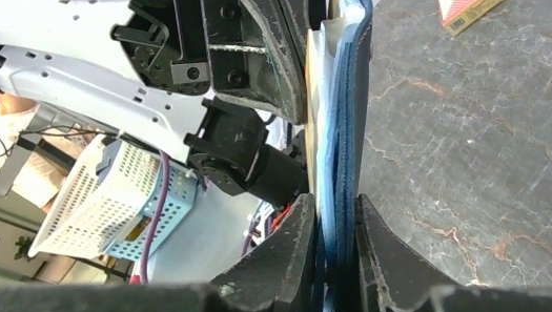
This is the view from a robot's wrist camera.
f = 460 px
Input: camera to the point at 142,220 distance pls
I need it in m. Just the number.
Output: 0.884
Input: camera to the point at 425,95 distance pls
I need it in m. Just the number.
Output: 0.449
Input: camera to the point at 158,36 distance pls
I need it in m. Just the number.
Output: 0.336
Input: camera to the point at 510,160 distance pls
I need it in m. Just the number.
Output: 0.318
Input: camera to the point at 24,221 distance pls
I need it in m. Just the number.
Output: 5.097
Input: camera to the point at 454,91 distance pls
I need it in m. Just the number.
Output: 0.412
